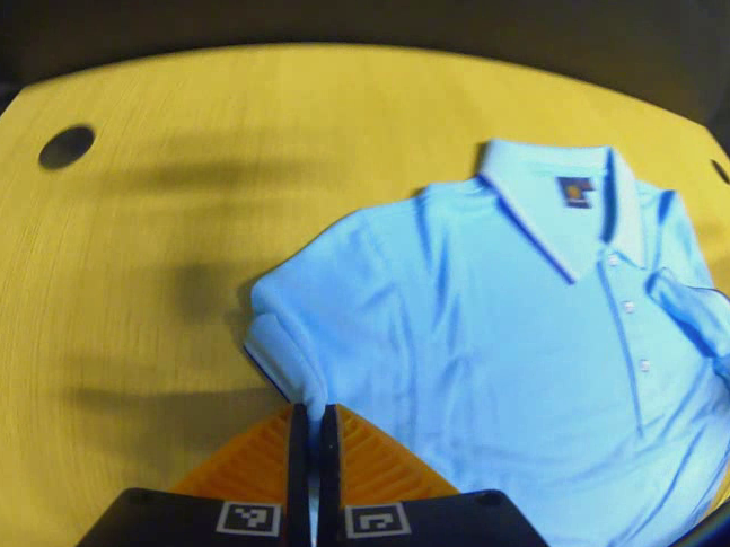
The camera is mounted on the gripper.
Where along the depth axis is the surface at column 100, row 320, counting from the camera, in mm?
163 mm
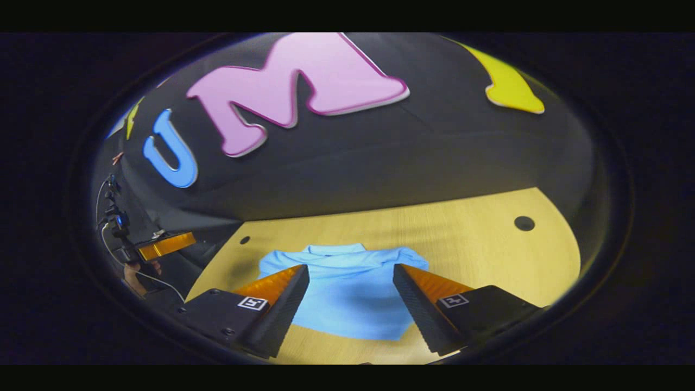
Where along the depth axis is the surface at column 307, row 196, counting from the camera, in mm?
418 mm
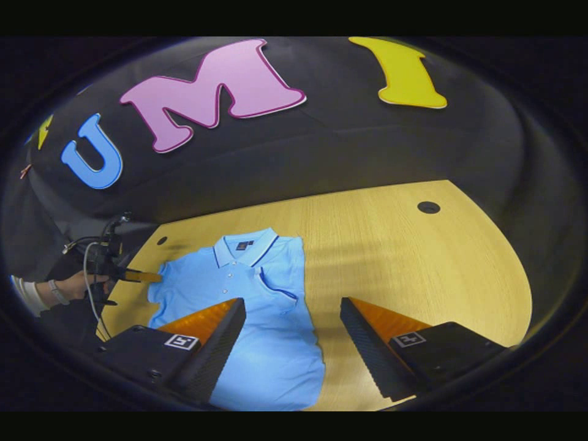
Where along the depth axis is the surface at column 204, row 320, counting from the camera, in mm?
94 mm
